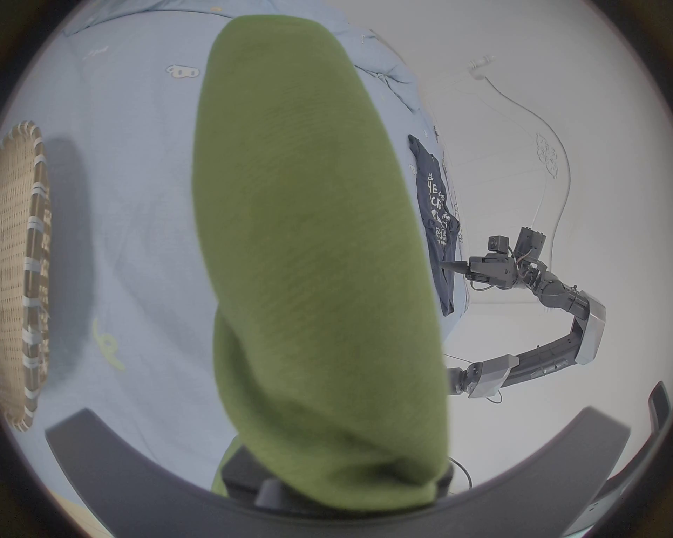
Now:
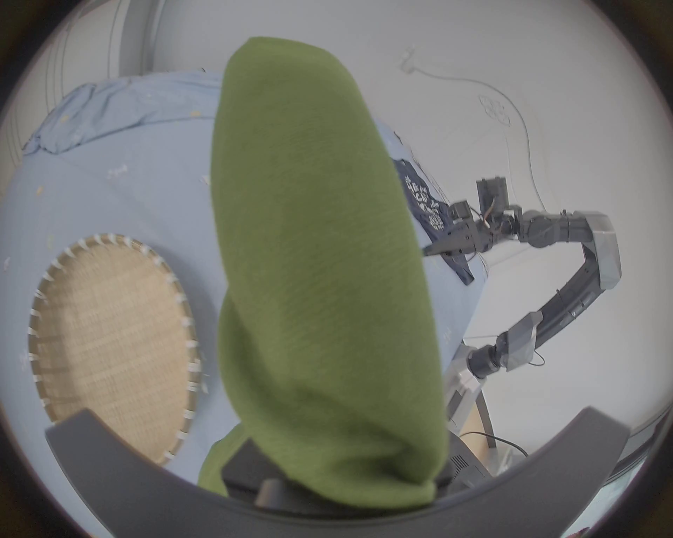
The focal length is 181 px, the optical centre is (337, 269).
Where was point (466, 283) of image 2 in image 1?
[445, 312]
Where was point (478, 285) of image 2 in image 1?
[454, 318]
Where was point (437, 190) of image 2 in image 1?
[453, 203]
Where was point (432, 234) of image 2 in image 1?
[433, 246]
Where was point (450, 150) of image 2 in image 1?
[484, 170]
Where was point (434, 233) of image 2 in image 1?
[436, 246]
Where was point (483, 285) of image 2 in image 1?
[458, 319]
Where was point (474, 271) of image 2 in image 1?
[455, 302]
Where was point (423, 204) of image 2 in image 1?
[435, 210]
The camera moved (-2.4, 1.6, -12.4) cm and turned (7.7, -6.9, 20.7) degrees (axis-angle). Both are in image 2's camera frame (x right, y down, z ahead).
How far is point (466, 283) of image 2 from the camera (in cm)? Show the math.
Same point in image 1: (445, 312)
Lens distortion: too large to triangulate
Depth by eye ~ 63.5 cm
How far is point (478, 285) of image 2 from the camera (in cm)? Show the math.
Same point in image 1: (454, 318)
Lens distortion: too large to triangulate
Depth by eye ~ 71.9 cm
